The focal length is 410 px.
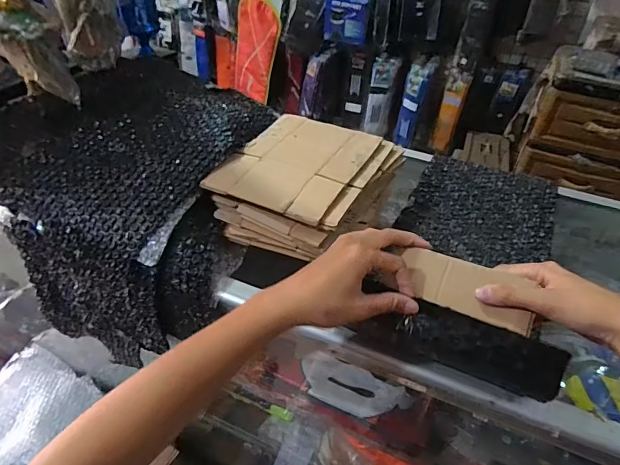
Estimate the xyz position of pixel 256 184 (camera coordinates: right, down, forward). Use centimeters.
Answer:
(-6.4, -5.7, 51.0)

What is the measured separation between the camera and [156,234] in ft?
1.598

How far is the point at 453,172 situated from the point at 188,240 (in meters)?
0.445

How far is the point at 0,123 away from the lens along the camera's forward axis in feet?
1.814

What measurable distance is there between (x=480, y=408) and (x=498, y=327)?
0.358ft

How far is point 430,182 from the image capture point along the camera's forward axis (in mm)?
670

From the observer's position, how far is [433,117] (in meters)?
1.987

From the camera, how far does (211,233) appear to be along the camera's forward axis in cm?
50.7

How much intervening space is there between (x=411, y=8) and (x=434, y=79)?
32.9cm

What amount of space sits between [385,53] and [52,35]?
1548 millimetres

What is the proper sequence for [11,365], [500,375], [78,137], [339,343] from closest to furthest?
[500,375] < [339,343] < [78,137] < [11,365]

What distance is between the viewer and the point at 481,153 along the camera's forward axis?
1.801 metres

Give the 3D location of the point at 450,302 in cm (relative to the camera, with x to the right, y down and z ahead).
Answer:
(12.5, 6.3, 36.4)

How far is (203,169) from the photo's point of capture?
52.8 centimetres

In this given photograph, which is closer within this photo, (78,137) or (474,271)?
(474,271)

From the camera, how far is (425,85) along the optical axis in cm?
181.7

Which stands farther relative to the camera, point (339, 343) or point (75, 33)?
point (75, 33)

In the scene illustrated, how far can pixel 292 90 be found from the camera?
7.039 ft

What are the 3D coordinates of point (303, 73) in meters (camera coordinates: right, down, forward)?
(-0.030, -0.767, 2.064)

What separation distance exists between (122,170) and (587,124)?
4.956 feet

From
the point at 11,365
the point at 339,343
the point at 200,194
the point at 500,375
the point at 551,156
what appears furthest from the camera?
the point at 551,156

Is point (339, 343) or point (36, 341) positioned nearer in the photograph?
point (339, 343)

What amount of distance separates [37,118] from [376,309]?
1.742 ft
